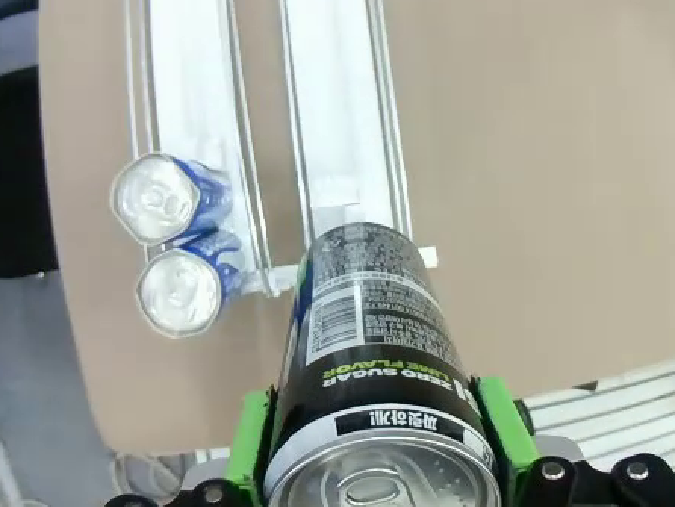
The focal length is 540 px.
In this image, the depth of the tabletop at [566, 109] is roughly 45 cm.
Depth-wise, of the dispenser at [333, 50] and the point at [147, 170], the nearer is the point at [147, 170].
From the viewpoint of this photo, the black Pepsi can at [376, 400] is 11 cm away.
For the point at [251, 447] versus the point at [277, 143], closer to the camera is the point at [251, 447].
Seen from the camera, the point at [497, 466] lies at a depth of 11 cm.
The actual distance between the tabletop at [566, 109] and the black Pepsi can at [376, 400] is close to 42 cm.
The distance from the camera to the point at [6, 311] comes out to 135 cm.
